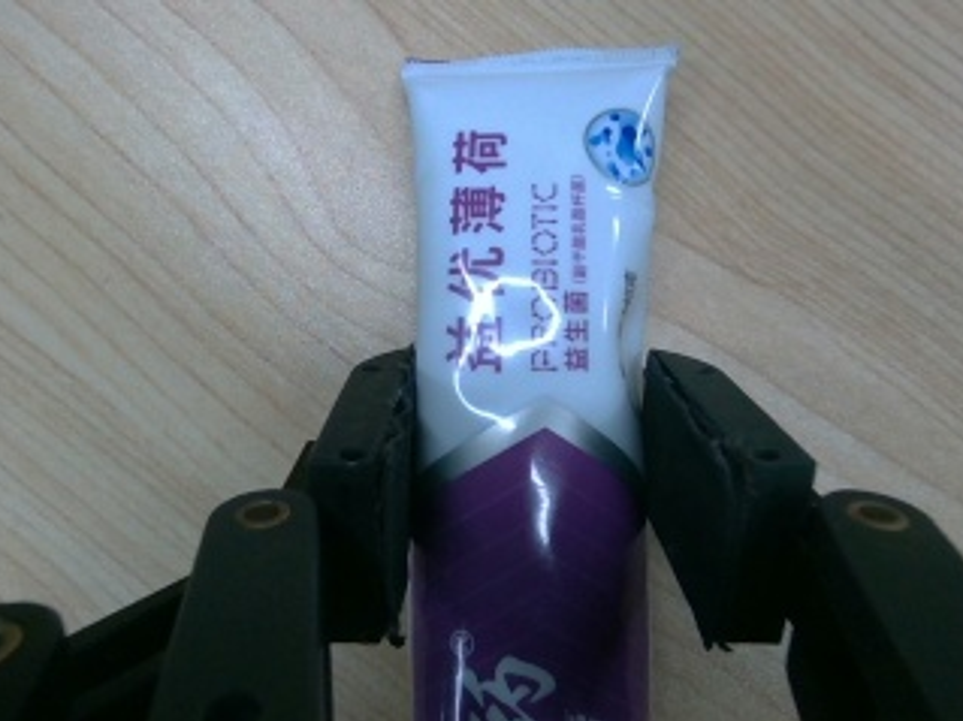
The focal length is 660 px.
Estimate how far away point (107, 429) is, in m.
0.113
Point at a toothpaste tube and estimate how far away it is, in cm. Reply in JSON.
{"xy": [535, 122], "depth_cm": 9.0}
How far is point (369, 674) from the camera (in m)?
0.104
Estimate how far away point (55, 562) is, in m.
0.111
